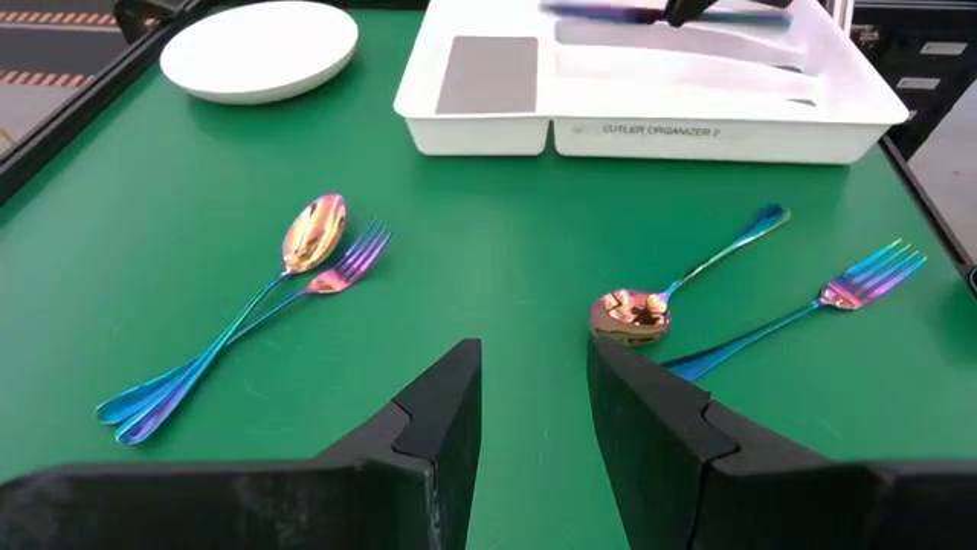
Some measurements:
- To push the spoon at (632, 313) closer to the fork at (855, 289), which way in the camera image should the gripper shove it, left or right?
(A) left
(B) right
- (B) right
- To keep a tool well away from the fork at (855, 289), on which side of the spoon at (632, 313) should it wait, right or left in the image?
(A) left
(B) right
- (A) left
